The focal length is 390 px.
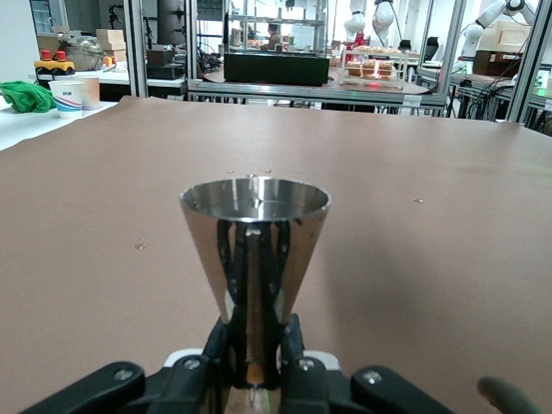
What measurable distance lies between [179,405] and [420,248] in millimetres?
372

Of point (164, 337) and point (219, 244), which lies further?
point (164, 337)

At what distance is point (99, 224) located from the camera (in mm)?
430

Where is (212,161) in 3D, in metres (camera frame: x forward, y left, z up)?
(0.663, 0.109, 0.078)

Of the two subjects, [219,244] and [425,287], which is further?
[425,287]

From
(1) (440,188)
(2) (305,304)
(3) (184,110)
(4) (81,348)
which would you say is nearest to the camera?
(4) (81,348)

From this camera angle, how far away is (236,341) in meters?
0.14

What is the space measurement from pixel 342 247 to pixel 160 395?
32.8 cm

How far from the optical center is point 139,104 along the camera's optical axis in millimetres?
1116

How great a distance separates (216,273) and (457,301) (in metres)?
0.28

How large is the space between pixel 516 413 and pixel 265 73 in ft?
5.66

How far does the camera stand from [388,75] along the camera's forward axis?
199.2 cm

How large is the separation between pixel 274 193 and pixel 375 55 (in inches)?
80.66

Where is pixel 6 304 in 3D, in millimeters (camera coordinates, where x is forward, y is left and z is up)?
(302, 209, -76)

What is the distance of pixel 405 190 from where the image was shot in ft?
1.91

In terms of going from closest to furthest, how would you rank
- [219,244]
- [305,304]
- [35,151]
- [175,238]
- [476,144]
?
[219,244], [305,304], [175,238], [35,151], [476,144]

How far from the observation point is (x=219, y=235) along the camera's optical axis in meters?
0.11

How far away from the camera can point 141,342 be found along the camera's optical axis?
0.891 feet

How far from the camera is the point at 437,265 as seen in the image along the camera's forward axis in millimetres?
386

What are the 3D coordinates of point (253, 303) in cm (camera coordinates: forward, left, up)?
(12.3, 0.7, -3.1)

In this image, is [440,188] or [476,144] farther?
[476,144]

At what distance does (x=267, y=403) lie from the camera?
0.455 ft
